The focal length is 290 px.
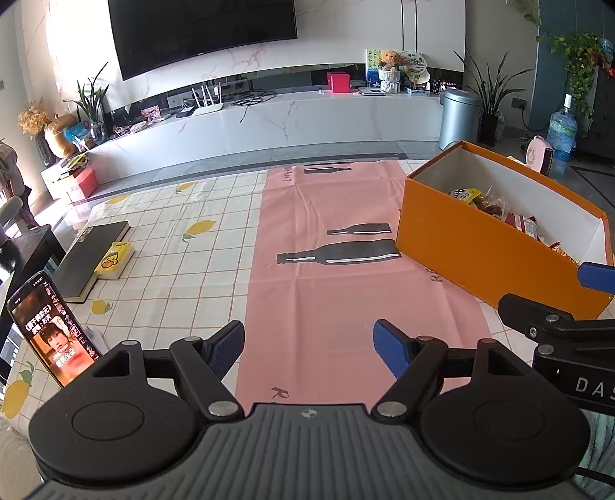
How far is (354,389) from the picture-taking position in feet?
0.869

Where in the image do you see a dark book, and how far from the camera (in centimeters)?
(90, 257), 43.0 centimeters

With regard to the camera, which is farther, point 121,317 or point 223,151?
point 223,151

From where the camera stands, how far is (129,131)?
1604 millimetres

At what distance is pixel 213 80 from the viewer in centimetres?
159.5

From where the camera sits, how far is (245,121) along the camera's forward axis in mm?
1591

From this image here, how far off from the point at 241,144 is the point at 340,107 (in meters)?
0.663

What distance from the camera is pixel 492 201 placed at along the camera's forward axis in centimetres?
36.5

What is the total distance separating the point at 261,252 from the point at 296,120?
1454 mm

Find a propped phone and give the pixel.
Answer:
[50, 327]

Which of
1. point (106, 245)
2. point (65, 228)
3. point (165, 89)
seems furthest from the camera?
point (165, 89)

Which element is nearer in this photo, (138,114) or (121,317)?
(121,317)

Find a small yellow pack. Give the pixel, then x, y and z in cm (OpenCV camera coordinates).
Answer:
(113, 259), at (-33.4, 0.3, 41.2)

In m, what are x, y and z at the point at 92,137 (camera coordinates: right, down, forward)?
(-1.622, -0.902, 1.551)

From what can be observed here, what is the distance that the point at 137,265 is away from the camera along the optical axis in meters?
0.424

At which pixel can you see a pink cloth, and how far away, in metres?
[327,215], 0.475 metres

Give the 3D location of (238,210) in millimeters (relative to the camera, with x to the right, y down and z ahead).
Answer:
(-128, -87, 508)

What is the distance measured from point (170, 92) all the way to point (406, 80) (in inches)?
64.26

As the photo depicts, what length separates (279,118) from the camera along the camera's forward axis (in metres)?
1.599

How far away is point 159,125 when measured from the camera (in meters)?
1.556

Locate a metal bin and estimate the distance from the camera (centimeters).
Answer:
[459,115], 137.2 centimeters

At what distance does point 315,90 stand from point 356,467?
202.4cm
